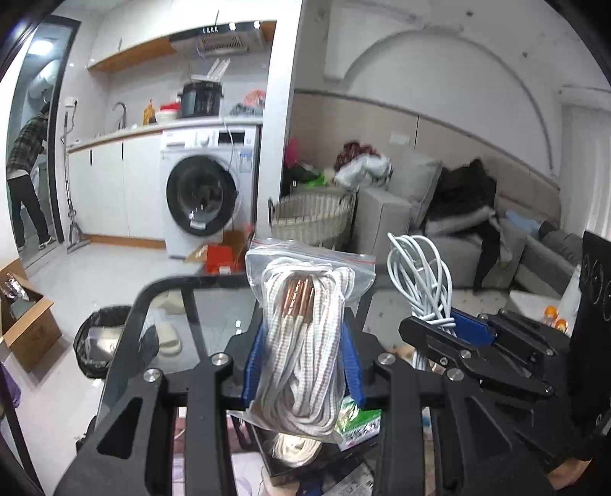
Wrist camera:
Which is further off, point column 165, row 357 or point column 470, row 288?
Point column 470, row 288 is further.
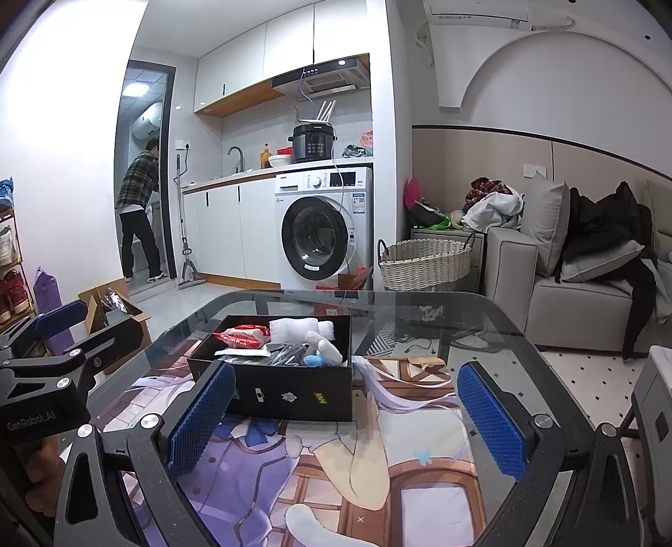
Which is further off, point column 370, row 403 or point column 479, row 501?
Point column 370, row 403 is further.
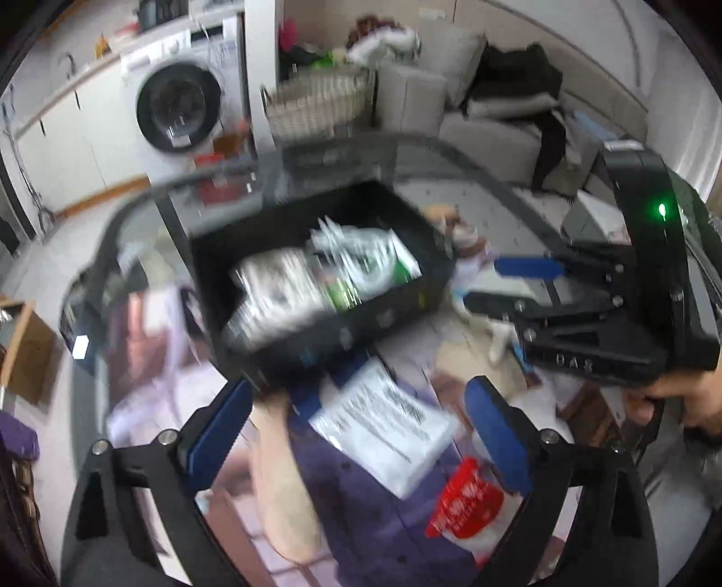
Which is further off, point column 394, row 191 or point column 497, row 436?
Point column 394, row 191 is further.
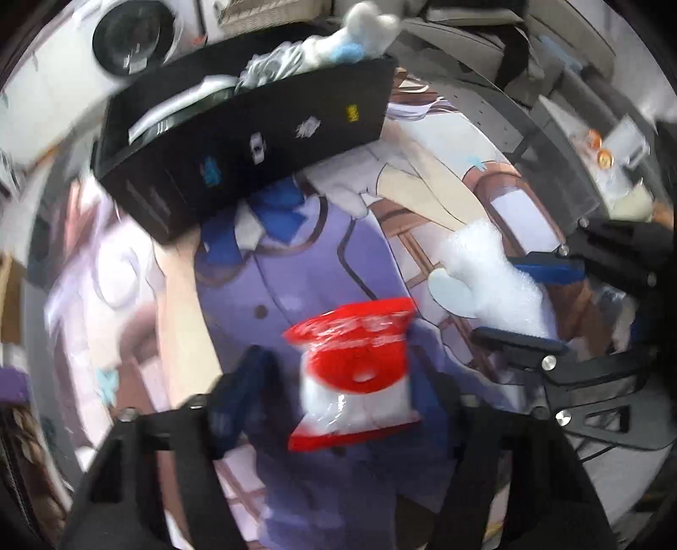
Which is further off, point column 495, row 153 or point column 257, row 150?
Point column 495, row 153 is further.
